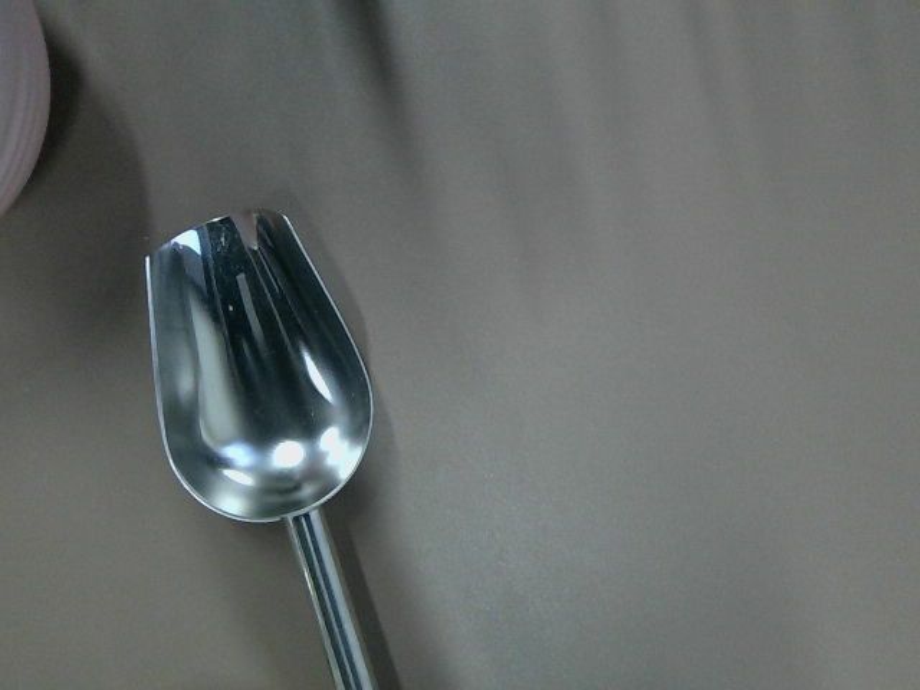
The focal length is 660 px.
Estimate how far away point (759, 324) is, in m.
0.34
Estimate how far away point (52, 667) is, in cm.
35.4
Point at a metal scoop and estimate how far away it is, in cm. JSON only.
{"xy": [259, 374], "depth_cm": 31.5}
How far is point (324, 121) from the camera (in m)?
0.33
